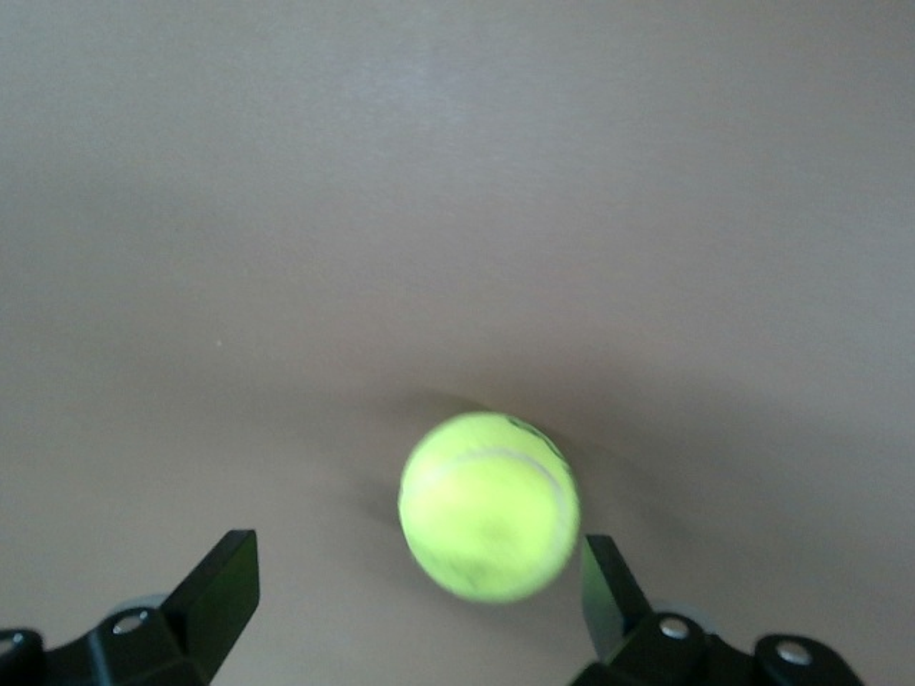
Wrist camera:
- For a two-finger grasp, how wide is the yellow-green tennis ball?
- Roughly 66 millimetres.
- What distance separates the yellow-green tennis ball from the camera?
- Maybe 191 millimetres.
